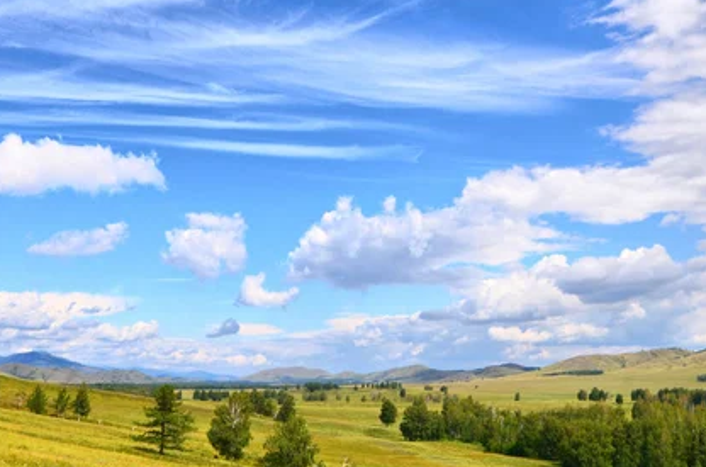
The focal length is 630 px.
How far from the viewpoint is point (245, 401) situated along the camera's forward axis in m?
77.5

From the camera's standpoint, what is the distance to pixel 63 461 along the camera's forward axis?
111 feet

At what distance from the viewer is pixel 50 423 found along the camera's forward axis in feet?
243

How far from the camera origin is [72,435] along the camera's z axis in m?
63.5

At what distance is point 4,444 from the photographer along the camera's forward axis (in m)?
39.7

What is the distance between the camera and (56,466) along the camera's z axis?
104ft

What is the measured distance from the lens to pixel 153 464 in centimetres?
4762

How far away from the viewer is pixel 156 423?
66.6 meters

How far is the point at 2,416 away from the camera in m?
75.0
